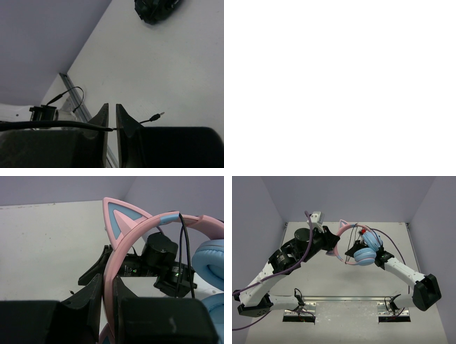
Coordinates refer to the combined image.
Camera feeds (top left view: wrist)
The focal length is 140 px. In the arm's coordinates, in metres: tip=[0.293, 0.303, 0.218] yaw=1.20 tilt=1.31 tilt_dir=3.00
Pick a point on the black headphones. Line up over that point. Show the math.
Black headphones: at (155, 8)
Going straight down, the gripper lands at: (176, 123)
Error right in the picture: about 0.017 m, ignoring height (the point only appears left of the landing spot because of the viewpoint)
Error up in the picture: about 0.288 m
Picture right, in the arm's axes = (cos(yaw), sin(yaw)) = (cos(1.20), sin(1.20)) = (0.362, 0.932)
Picture up, in the arm's axes = (-sin(yaw), cos(yaw)) = (-0.932, 0.362)
Move = error right * picture right + error up * picture up = 0.017 * (0.362, 0.932) + 0.288 * (-0.932, 0.362) = (-0.262, 0.120) m
Goal = tip + move = (0.293, 0.303) + (-0.262, 0.120) = (0.031, 0.423) m
Distance to move = sqrt((-0.262)^2 + 0.120^2) = 0.288 m
Lined up before moving (within 0.02 m)? 0.288 >= 0.02, so no
